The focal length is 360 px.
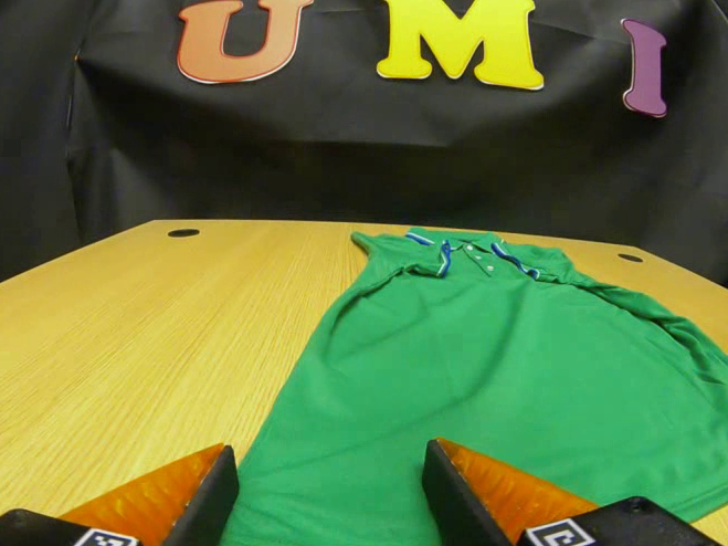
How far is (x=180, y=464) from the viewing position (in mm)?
101

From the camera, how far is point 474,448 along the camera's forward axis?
0.157 meters

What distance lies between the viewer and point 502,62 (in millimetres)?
570

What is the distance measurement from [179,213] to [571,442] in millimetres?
839

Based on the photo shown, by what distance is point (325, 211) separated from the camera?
2.450ft

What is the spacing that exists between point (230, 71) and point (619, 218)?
94.3 cm

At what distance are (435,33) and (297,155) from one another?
0.432 m

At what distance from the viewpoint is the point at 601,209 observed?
2.189 ft

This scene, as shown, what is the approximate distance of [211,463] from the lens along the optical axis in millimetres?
108

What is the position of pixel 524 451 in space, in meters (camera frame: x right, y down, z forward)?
(0.088, 0.105, 0.152)

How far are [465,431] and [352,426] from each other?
62 millimetres

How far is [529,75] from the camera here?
1.861 ft

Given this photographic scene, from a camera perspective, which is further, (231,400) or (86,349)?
(86,349)

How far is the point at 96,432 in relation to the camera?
0.138 m

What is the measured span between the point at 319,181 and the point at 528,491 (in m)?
0.715

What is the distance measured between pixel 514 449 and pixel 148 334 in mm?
283

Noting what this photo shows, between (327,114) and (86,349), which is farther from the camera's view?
(327,114)

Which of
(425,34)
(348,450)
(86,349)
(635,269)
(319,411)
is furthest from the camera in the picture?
(425,34)

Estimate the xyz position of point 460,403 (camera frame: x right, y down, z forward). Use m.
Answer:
(0.059, 0.087, 0.193)

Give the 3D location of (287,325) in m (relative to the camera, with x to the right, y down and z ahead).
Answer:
(-0.062, 0.049, 0.283)

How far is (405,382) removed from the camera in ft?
0.702

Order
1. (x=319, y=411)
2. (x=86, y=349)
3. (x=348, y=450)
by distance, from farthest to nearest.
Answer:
(x=86, y=349)
(x=319, y=411)
(x=348, y=450)

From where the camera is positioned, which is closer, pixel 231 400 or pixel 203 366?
pixel 231 400
